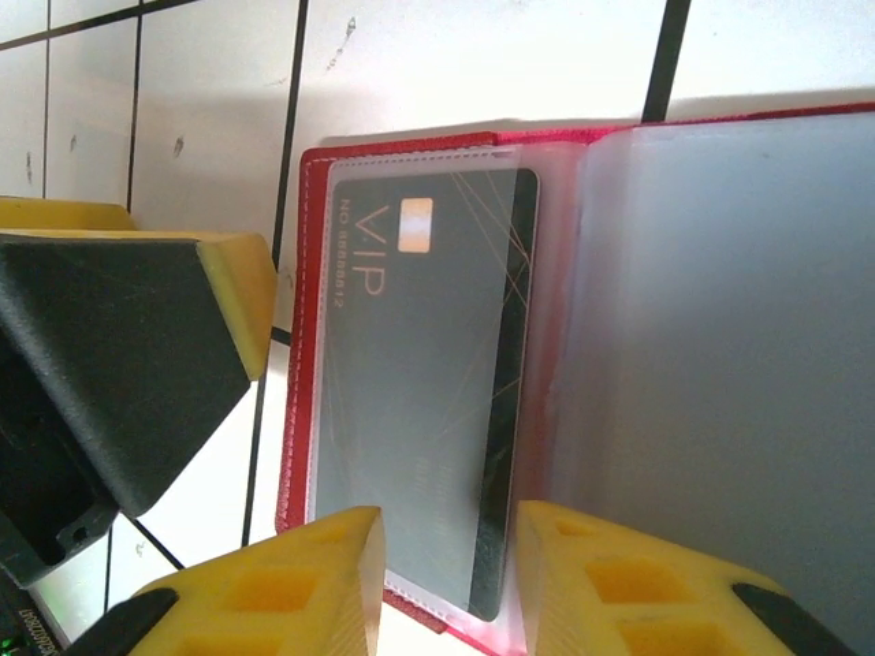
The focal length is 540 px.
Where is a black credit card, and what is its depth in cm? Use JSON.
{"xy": [429, 252], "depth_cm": 10.7}
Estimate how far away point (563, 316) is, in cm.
9.4
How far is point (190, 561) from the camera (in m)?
0.197
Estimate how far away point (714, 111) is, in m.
0.084
